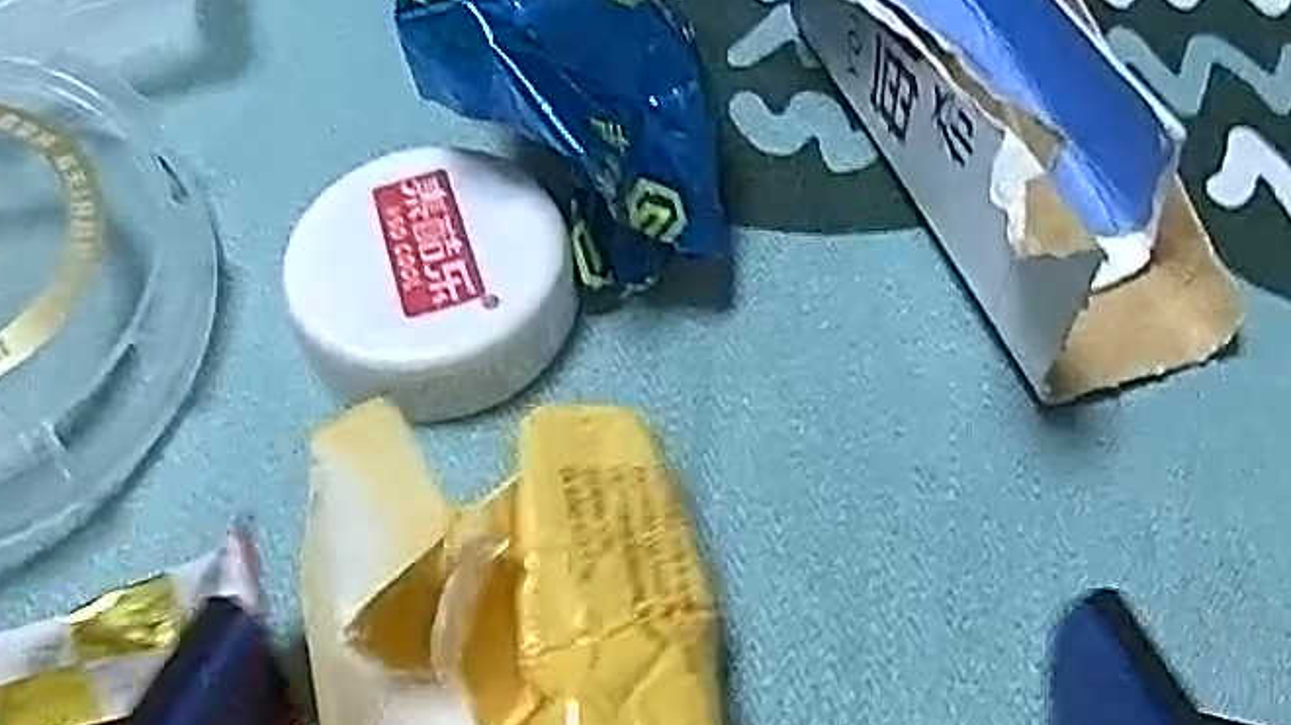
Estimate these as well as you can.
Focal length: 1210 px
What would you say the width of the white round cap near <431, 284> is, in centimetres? 3.7cm
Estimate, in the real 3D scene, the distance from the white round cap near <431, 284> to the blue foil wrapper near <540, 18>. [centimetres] 3.6cm
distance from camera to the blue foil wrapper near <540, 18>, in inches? 5.7in
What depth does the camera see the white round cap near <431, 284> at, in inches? 6.0in
